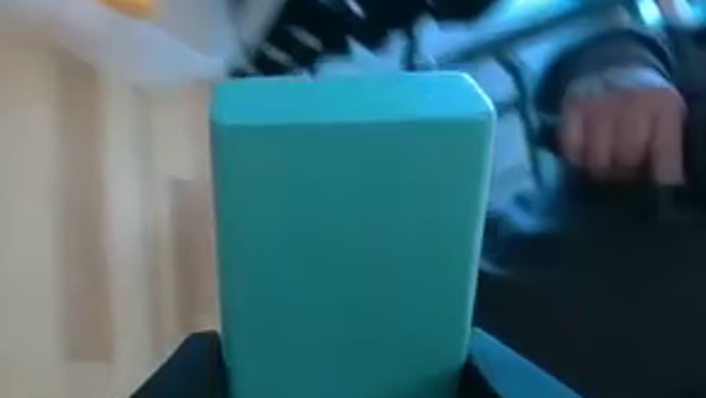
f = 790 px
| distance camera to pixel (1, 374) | 39.5 cm. |
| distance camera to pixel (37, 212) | 44.6 cm. |
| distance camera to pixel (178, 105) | 59.1 cm. |
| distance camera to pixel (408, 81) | 9.2 cm. |
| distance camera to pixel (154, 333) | 50.2 cm. |
